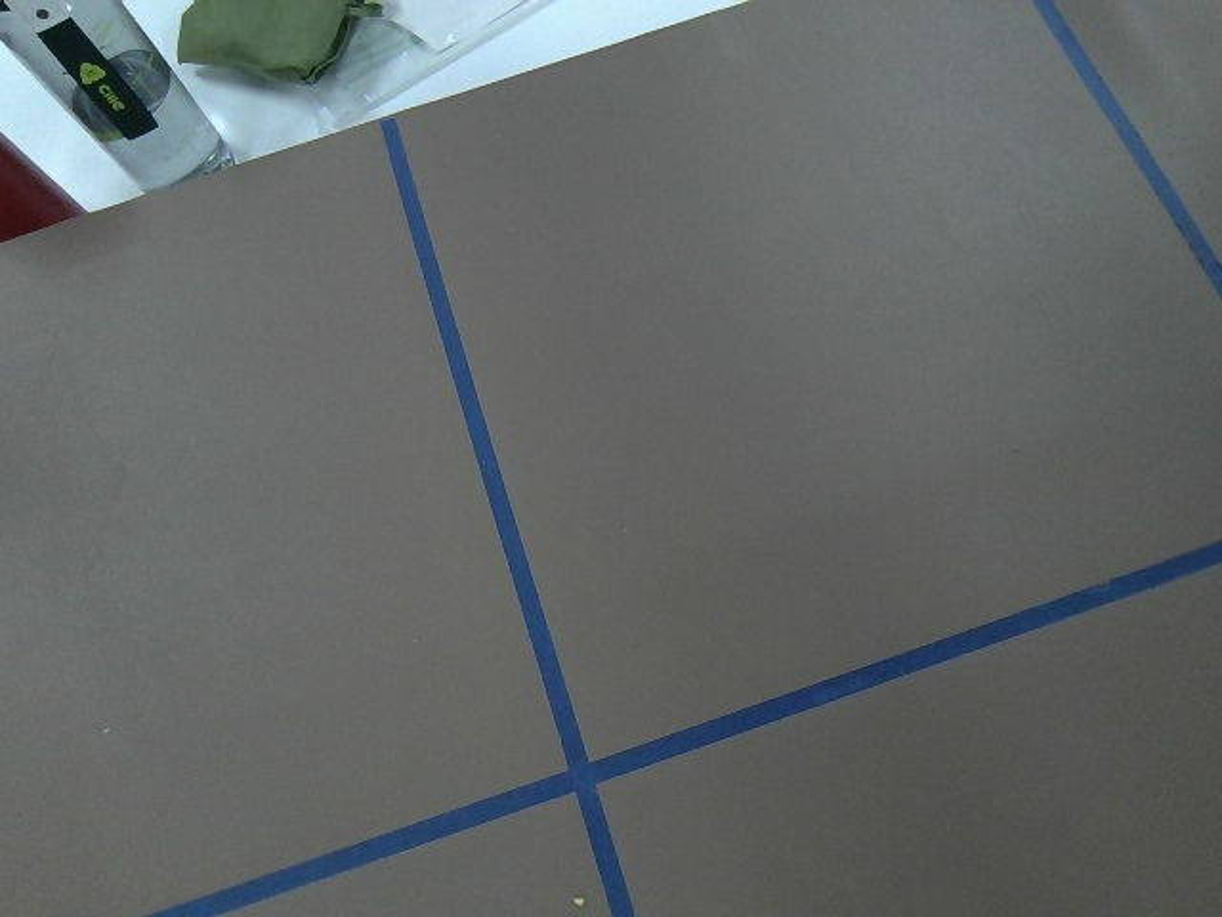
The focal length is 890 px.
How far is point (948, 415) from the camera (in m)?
0.456
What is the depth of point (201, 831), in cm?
41.7
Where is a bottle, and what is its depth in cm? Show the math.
Location: (86, 48)
Opposite edges: (77, 118), (154, 46)
Size in the image = sqrt((154 - 77)^2 + (118 - 46)^2) = 105 px
Actual size: about 6.3 cm
Depth = focal length * actual size / size in the image = 890 * 6.3 / 105 = 53.4 cm
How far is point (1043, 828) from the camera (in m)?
0.395
